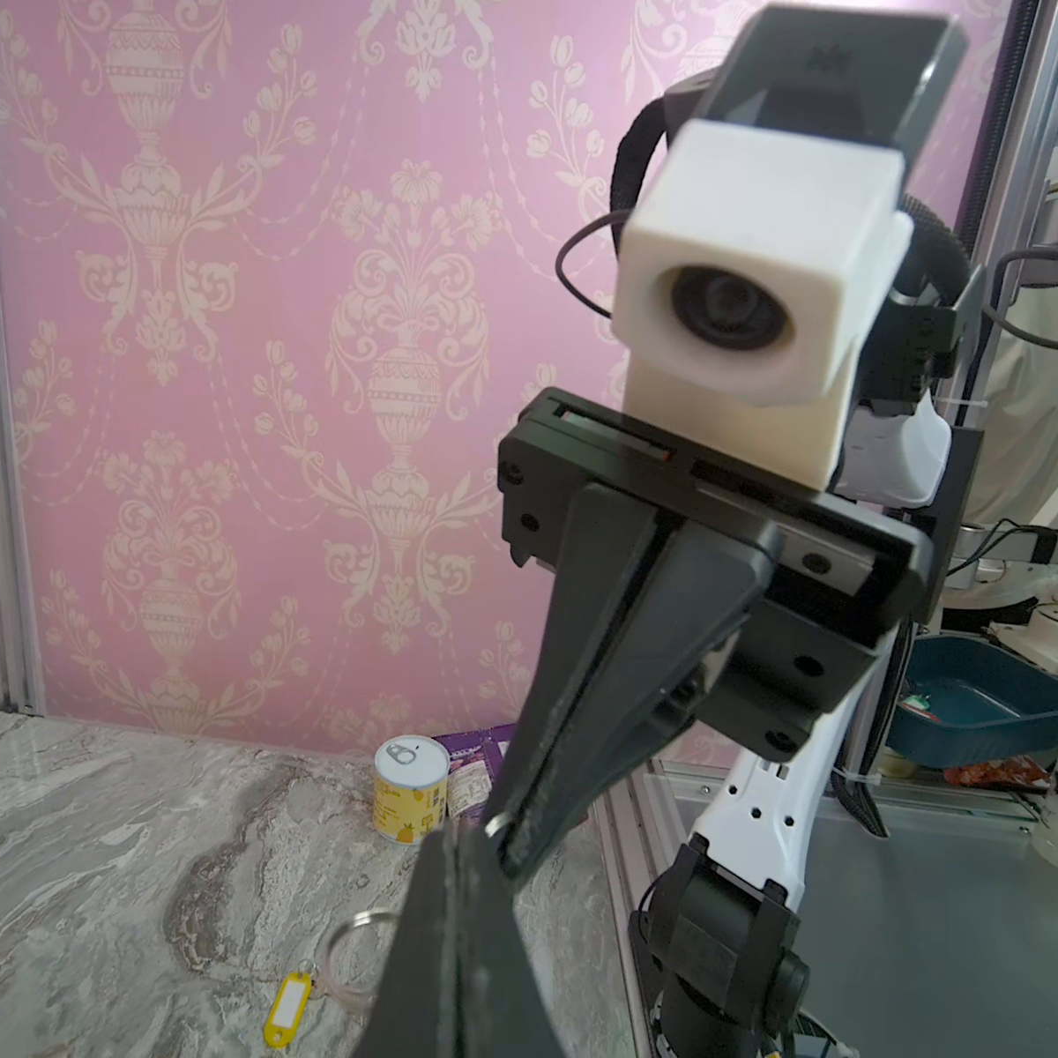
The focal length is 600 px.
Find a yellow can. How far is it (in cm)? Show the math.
Position in the image: (411, 800)
Edges: (372, 787), (447, 791)
Apparent size = sqrt((447 - 372)**2 + (791 - 787)**2) = 75 px
Physical size ~ 7.2 cm
Depth = focal length * physical size / apparent size = 600 * 7.2 / 75 = 57.6 cm
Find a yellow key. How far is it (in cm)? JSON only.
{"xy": [289, 1008], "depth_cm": 42.2}
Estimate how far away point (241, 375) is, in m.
0.660
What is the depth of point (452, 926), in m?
0.074
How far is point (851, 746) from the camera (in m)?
0.667
